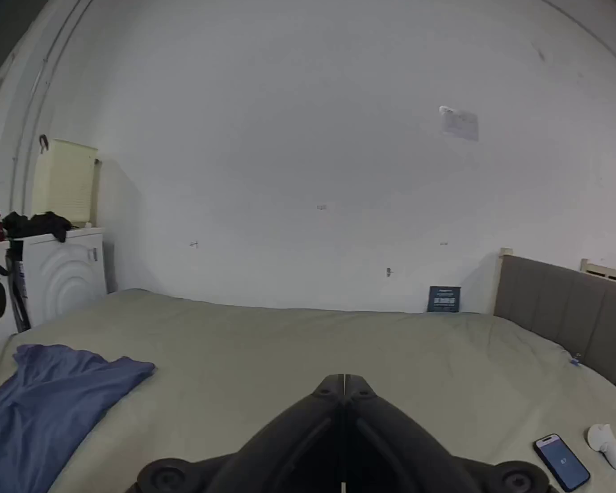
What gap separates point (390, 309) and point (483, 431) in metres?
0.839

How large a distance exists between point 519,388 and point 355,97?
1.331 m

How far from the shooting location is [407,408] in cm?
44.4

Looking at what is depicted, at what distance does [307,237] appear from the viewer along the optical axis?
1.178 metres

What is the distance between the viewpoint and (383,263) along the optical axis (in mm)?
1153

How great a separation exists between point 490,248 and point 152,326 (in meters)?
1.578

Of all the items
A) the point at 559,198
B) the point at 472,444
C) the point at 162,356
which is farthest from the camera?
the point at 559,198

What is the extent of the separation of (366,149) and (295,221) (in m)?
0.472

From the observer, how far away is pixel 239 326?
35.51 inches

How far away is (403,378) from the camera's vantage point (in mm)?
561

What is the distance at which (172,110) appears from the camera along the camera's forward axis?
1.204m

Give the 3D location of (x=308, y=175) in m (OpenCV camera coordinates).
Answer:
(-0.001, -0.328, 1.159)

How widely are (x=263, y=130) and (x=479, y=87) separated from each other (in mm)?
1196

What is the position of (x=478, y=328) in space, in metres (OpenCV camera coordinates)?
(0.686, 0.328, 0.832)

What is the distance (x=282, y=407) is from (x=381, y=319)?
2.142 feet

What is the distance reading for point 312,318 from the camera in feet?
3.306

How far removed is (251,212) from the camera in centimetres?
119.8

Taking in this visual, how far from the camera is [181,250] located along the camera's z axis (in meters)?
1.248

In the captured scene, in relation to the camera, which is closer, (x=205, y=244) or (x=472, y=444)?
(x=472, y=444)

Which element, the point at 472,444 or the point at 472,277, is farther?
the point at 472,277

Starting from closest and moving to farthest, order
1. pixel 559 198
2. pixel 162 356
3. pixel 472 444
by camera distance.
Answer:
pixel 472 444, pixel 162 356, pixel 559 198

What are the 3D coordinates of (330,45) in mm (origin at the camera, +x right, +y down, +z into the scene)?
(71, -1071, 1088)
